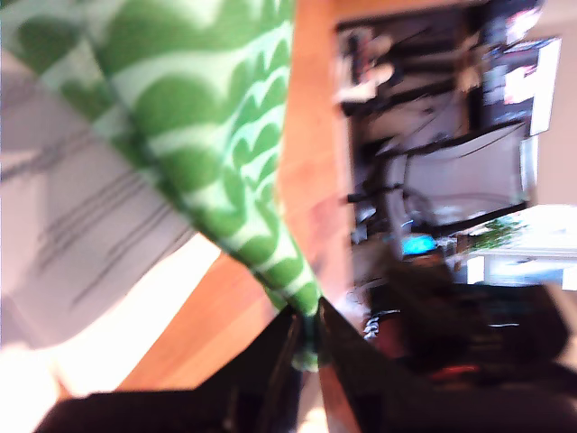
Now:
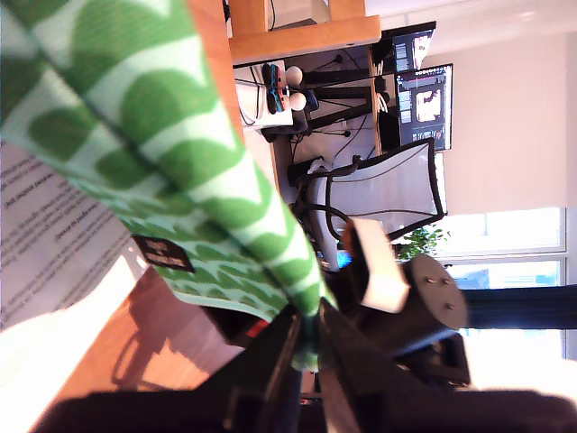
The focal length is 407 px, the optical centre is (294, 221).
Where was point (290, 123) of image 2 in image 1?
[372, 95]
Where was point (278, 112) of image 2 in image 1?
[361, 83]
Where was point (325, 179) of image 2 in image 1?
[401, 157]
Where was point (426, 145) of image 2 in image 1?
[519, 127]
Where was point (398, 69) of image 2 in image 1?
[496, 40]
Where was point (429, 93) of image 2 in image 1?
[530, 67]
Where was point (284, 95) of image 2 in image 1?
[370, 65]
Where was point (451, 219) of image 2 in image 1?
[536, 210]
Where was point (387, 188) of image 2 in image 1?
[472, 169]
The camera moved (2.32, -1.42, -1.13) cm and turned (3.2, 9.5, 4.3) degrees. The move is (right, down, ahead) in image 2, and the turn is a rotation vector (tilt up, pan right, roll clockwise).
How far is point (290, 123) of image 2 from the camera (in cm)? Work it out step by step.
Match in image 1: (372, 95)
Lens distortion: small
With the camera's turn undone = (372, 95) rotated by (-3.2, -9.5, -4.3) degrees = (294, 118)
Disparity in y = 118 − 123 = -5 px, too small to triangulate
Depth by eye ≈ 194.2 cm
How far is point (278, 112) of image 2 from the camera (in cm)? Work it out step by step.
Match in image 1: (361, 83)
Lens distortion: small
With the camera's turn undone = (361, 83) rotated by (-3.2, -9.5, -4.3) degrees = (283, 107)
Disparity in x = 283 − 278 = 5 px, too small to triangulate
Depth by eye ≈ 172.7 cm
